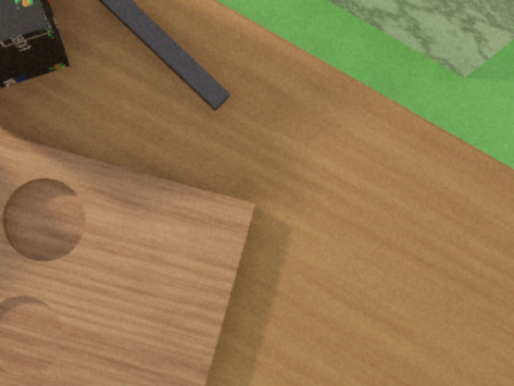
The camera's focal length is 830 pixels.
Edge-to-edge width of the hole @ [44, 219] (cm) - 4.3 cm
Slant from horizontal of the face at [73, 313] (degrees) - 0 deg
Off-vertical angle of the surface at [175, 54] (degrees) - 90 deg
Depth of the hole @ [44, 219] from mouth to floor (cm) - 0.8 cm
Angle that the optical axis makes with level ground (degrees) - 82 deg
